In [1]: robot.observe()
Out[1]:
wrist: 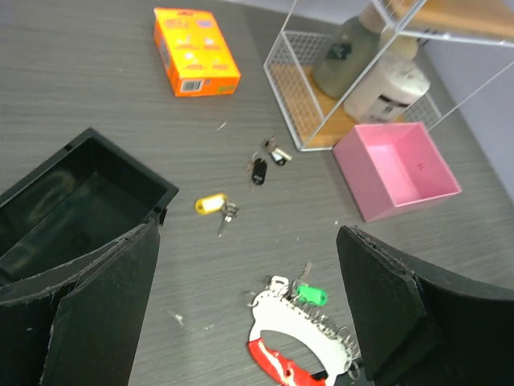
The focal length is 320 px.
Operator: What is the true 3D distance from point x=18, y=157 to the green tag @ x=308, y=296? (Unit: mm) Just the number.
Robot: 402
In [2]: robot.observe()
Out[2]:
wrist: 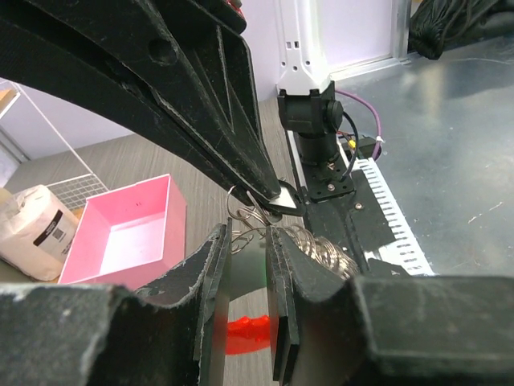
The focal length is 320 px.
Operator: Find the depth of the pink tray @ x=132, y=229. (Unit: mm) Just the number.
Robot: 548
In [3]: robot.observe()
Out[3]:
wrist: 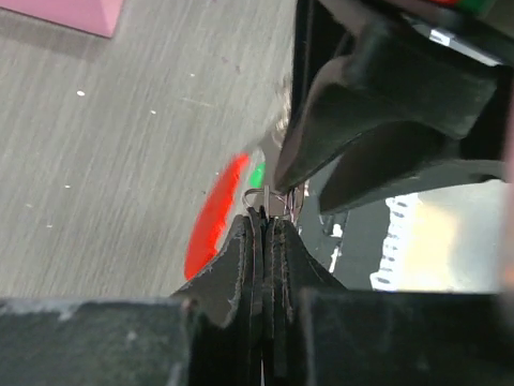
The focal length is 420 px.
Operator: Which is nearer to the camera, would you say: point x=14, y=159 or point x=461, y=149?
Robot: point x=461, y=149
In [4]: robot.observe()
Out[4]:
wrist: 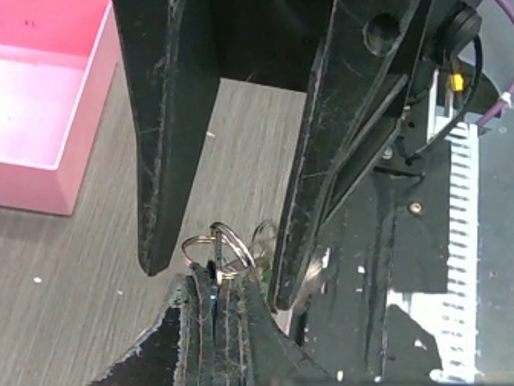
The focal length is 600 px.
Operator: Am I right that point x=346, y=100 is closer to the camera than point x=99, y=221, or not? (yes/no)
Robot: Yes.
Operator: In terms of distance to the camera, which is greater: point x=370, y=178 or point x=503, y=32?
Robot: point x=503, y=32
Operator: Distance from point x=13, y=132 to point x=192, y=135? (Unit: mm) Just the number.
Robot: 361
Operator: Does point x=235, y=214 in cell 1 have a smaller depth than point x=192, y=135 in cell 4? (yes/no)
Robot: No.
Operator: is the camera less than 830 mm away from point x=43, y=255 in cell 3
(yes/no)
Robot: Yes.
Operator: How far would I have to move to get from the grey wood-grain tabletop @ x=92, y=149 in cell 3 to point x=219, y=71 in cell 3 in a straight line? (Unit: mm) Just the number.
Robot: 131
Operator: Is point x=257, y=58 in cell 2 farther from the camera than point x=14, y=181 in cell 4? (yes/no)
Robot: Yes.
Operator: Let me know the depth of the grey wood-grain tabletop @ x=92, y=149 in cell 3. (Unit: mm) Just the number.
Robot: 360
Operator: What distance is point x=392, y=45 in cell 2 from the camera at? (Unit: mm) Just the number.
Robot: 727
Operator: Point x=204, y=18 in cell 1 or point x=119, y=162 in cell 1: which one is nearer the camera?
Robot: point x=119, y=162 in cell 1
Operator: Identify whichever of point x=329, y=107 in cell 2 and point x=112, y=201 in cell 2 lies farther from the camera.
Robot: point x=112, y=201 in cell 2
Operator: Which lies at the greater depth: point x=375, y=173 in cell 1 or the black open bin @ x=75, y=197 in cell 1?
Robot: point x=375, y=173 in cell 1
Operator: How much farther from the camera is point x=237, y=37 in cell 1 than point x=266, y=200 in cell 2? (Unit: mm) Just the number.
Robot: 470
